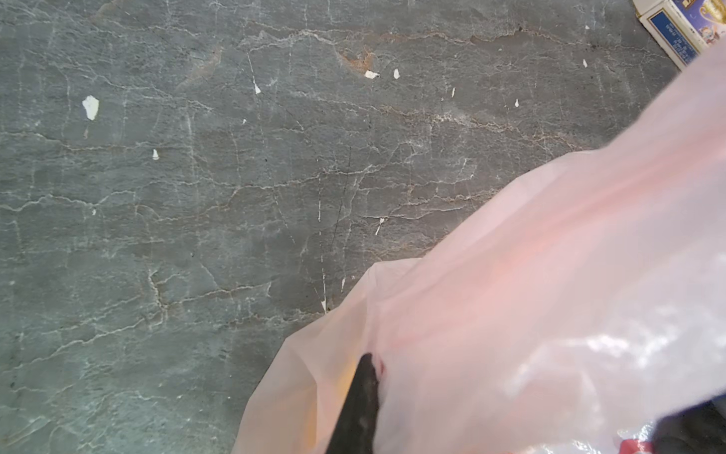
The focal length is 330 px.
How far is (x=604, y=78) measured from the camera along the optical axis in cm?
19.4

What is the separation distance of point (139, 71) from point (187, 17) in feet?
0.111

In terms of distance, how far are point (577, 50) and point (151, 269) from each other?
0.850ft

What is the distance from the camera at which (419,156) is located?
17.4 centimetres

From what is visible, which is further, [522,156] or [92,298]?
[522,156]

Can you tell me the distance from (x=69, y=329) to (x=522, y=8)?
275 millimetres

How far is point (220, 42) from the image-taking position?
163 millimetres

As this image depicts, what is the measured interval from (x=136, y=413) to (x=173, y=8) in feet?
0.559

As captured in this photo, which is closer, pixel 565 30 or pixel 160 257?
pixel 160 257

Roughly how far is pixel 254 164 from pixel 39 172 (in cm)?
8.7

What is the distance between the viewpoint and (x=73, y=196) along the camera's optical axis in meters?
0.151

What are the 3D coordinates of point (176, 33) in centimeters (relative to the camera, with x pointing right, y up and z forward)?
(-9.1, 8.9, 16.0)

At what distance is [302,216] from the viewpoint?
16.4 centimetres

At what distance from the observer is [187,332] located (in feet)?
0.506

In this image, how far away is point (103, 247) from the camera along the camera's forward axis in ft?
0.497

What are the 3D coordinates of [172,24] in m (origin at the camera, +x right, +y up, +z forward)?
(-0.093, 0.093, 0.160)

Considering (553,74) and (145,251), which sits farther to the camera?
(553,74)

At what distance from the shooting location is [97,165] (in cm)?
15.3

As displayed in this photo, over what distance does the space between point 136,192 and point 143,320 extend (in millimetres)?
51

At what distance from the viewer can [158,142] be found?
6.16 inches

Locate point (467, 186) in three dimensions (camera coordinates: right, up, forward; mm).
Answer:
(57, 21, 177)
